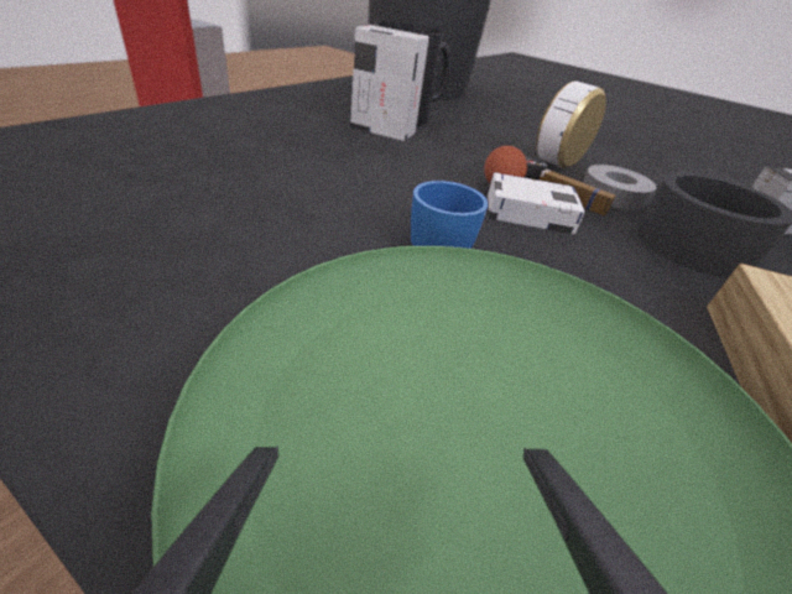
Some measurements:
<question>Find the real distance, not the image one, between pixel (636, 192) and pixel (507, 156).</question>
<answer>13.1 cm</answer>
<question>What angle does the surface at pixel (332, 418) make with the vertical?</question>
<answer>90°</answer>
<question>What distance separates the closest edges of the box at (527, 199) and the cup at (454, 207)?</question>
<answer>4.0 cm</answer>
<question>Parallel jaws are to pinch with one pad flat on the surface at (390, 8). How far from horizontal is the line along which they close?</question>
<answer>3°</answer>
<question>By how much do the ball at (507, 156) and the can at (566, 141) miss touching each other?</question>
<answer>6.5 cm</answer>
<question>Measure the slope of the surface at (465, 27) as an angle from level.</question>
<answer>86°</answer>
